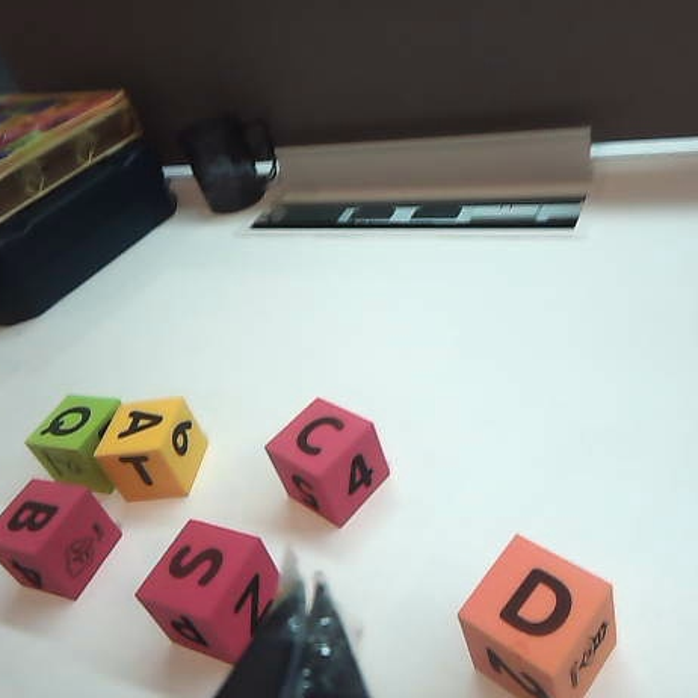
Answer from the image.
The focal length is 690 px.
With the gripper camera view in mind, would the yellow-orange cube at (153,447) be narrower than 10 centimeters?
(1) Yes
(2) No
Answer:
1
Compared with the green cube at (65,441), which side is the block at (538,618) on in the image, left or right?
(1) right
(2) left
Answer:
1
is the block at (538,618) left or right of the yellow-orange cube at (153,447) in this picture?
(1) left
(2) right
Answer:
2
